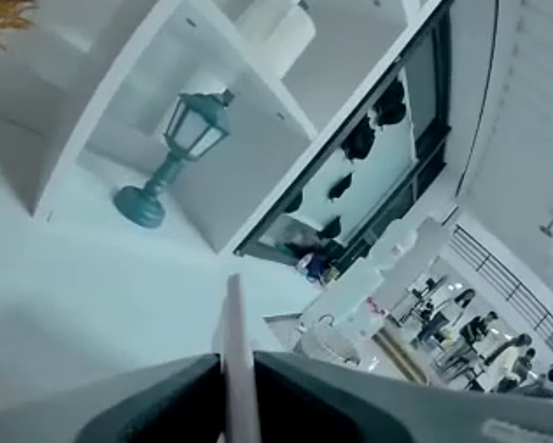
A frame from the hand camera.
camera range to the point at column 415, row 174 (cm) = 289
distance from camera to the point at column 60, row 214 (cm) = 22
depth reading for the point at column 301, row 232 (cm) = 231
depth reading for the point at column 151, row 158 (cm) = 48
the point at column 391, row 354 depth (cm) = 377
viewer distance to the point at column 165, row 7 (cm) = 17
the point at column 296, row 309 depth estimate (cm) = 235
